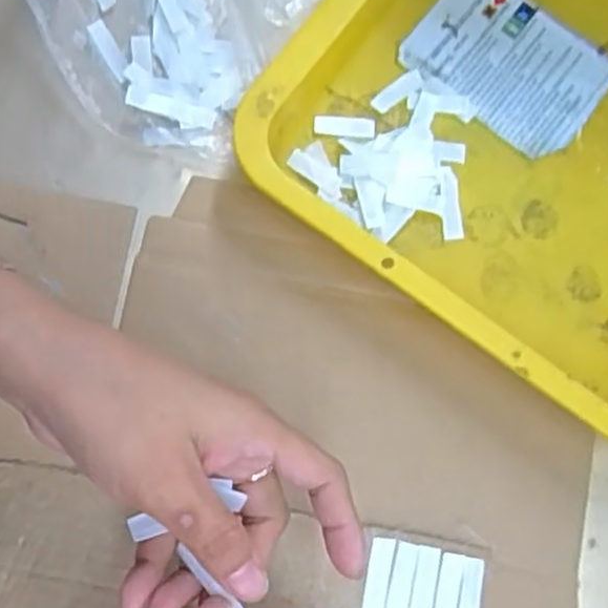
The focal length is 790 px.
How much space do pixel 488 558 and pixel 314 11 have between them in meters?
0.276

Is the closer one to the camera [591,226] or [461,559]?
[461,559]

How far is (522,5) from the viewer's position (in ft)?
1.456

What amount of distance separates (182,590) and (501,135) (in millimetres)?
282

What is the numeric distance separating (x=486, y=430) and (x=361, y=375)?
0.066 metres

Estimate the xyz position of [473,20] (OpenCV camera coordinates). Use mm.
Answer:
(88, -150, 441)

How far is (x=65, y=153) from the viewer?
0.409m

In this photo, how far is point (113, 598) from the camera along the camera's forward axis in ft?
1.157

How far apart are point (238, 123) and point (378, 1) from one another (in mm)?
104

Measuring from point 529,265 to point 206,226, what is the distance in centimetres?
16.5

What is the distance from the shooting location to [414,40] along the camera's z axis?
433 millimetres

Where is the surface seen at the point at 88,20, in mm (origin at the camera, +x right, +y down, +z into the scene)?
(-116, -151, 425)

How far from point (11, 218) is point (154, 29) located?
0.416ft

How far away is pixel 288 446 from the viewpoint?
28.4cm

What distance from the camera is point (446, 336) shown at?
0.402 metres

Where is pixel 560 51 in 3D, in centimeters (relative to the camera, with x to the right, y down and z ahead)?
(13.4, -13.2, 44.1)

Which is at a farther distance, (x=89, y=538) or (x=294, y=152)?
(x=294, y=152)

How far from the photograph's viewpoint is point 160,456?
25.7 cm

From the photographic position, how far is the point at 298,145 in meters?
0.415

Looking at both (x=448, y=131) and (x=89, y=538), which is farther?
(x=448, y=131)

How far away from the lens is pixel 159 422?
10.19 inches
